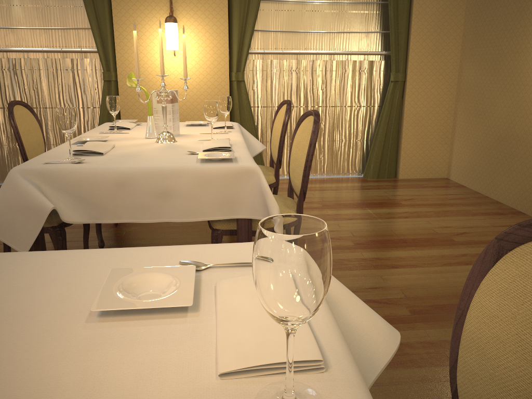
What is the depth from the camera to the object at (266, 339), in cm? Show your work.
Opposite edges: (216, 360), (323, 360)
True size across the view ~ 17.0 cm
Size in the image = 323 - 216 = 107 px
Focal length ~ 460 px
Distance from the camera = focal length * true size / size in the image = 460 * 17.0 / 107 = 73.1 cm
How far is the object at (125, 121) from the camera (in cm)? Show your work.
Opposite edges: (115, 120), (138, 120)
True size across the view ~ 16.8 cm
Size in the image = 138 - 115 = 23 px
Distance from the camera = focal length * true size / size in the image = 460 * 16.8 / 23 = 336.0 cm
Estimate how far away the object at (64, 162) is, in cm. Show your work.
Opposite edges: (43, 164), (84, 160)
True size across the view ~ 17.4 cm
Size in the image = sqrt((84 - 43)**2 + (164 - 160)**2) = 41 px
Distance from the camera = focal length * true size / size in the image = 460 * 17.4 / 41 = 195.2 cm
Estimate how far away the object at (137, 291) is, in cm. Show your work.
Opposite edges: (98, 293), (194, 287)
True size across the view ~ 16.9 cm
Size in the image = sqrt((194 - 98)**2 + (293 - 287)**2) = 96 px
Distance from the camera = focal length * true size / size in the image = 460 * 16.9 / 96 = 81.0 cm
